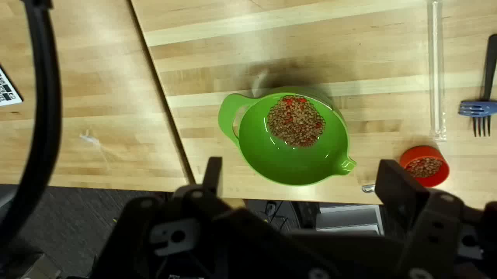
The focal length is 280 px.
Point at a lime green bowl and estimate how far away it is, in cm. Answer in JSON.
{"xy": [292, 166], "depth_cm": 55.4}
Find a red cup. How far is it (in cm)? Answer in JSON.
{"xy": [423, 151], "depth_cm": 50.2}
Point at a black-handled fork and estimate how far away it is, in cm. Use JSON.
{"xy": [478, 120], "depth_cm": 46.3}
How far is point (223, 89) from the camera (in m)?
0.555
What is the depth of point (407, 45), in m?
0.436
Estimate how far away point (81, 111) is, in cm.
67.9
